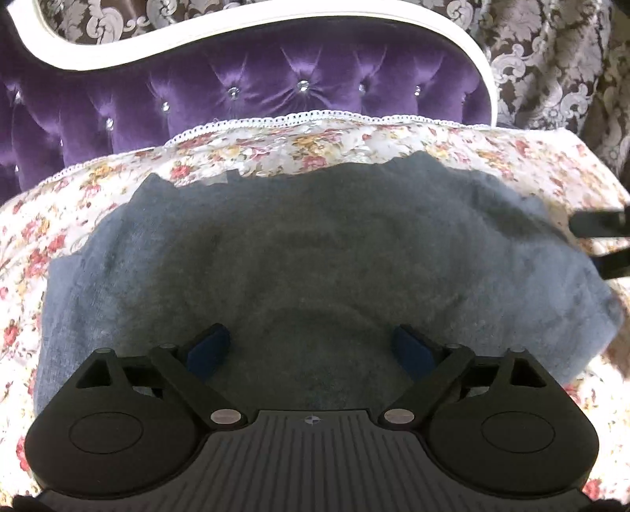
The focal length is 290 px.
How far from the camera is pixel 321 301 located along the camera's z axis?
0.148m

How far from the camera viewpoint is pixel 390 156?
0.283 m

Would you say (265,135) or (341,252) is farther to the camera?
(265,135)

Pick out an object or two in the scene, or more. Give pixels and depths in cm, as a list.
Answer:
- small grey knitted garment [315, 251]: 17.2 cm
- floral quilt [276, 145]: 28.8 cm

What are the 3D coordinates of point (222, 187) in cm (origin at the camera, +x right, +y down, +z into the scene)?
(-7.2, -6.1, 22.7)

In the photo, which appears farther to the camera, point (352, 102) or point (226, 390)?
point (352, 102)

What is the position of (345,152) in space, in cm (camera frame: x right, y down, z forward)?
(3.5, -11.1, 28.0)

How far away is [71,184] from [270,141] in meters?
0.237

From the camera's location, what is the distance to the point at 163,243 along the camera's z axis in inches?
7.00

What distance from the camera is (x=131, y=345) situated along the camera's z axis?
12.6 centimetres

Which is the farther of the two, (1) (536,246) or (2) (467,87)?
(2) (467,87)

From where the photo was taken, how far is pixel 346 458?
0.048 meters

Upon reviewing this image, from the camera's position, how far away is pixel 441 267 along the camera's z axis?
0.550 feet

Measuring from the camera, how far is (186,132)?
333 mm

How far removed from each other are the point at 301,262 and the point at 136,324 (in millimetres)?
99

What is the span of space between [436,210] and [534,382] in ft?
0.523

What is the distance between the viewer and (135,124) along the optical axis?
315 millimetres

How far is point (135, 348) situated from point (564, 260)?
305mm
